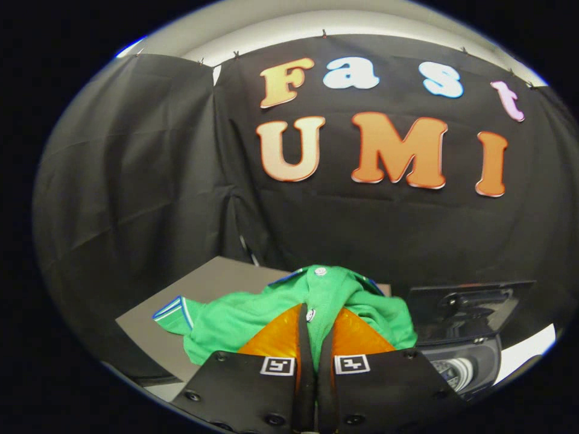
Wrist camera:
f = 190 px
| distance from camera to the spot at pixel column 266, row 228 | 99.4 centimeters |
| straight-line distance the spot at pixel column 228, row 179 to the spot at pixel column 333, row 239 | 57.6 centimeters |
| viewer distance to the spot at pixel column 213, row 153 | 78.1 centimeters |
